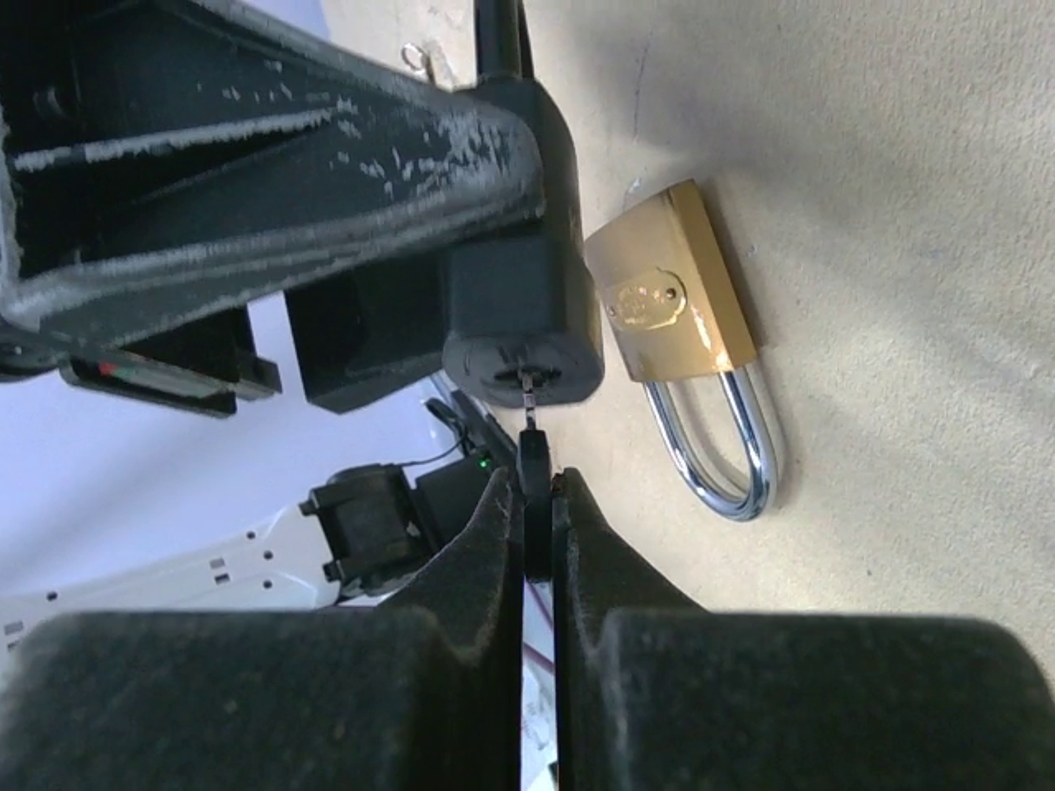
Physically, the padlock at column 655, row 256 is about 0.10 meters in length.
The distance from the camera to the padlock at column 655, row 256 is 0.20 meters.
